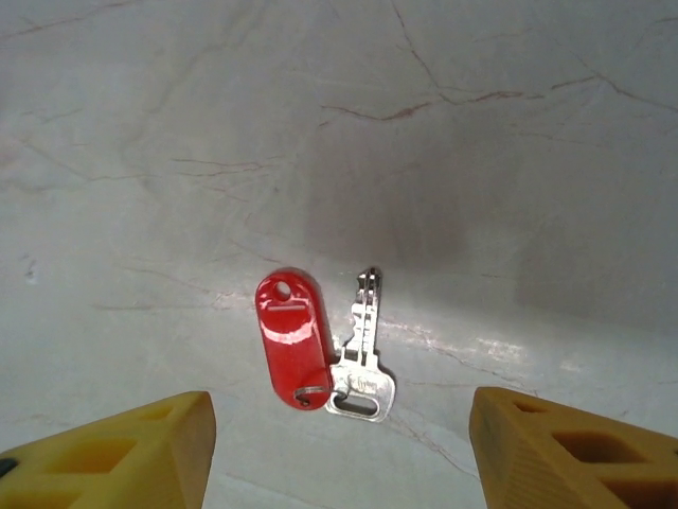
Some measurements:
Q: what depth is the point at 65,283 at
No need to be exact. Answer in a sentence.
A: The range from the camera to the point at 65,283 is 6 in.
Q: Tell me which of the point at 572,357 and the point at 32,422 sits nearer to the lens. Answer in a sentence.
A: The point at 572,357 and the point at 32,422 differ in depth, and the closer of them is the point at 572,357.
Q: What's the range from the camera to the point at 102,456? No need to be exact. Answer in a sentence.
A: The camera sees the point at 102,456 at a depth of 3 in.
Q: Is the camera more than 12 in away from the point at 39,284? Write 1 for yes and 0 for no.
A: 0
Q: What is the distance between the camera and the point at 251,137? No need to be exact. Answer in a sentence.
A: The image puts the point at 251,137 at a depth of 5 in.
